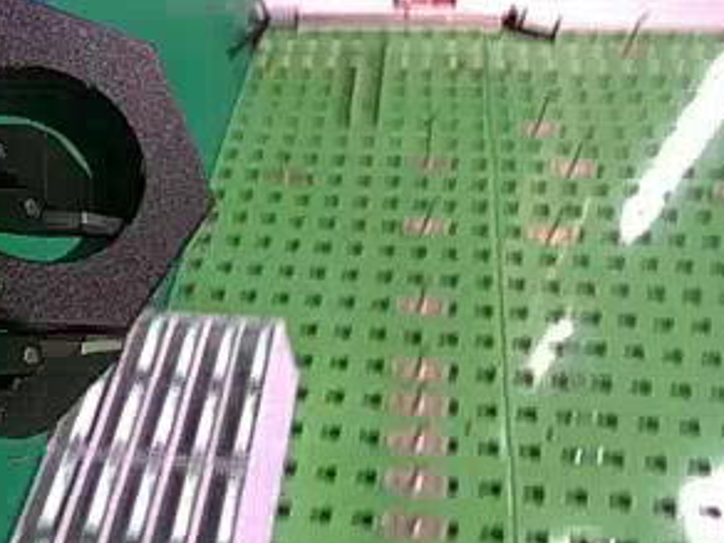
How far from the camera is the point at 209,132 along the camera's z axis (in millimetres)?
943

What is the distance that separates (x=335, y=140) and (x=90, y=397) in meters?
0.637

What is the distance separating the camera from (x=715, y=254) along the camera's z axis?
83.6cm

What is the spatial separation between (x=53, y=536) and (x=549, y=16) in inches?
63.48

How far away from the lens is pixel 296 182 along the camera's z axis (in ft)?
3.101

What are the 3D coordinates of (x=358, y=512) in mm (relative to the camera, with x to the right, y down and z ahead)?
(-5, 288, 633)

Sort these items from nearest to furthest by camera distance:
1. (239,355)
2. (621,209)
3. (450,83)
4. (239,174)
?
(239,355) < (621,209) < (239,174) < (450,83)

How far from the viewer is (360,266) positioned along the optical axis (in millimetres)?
838

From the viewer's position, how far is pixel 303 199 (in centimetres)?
92.2

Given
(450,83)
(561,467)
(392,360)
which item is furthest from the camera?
(450,83)

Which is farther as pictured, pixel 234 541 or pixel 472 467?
pixel 472 467

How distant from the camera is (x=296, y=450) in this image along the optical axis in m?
0.676

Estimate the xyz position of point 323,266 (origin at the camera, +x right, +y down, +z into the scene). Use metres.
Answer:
(-0.061, -0.008, 0.840)

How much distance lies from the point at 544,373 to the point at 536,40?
2.533 feet

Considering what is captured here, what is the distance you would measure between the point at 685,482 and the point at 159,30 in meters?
0.899

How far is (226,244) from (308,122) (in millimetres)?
317

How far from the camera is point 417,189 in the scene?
0.926m

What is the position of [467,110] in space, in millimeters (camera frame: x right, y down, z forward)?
(200, -308, 1040)

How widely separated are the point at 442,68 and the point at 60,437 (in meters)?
0.961

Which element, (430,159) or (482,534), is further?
(430,159)

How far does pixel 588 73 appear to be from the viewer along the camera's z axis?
1097 millimetres

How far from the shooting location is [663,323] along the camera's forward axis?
2.526 ft
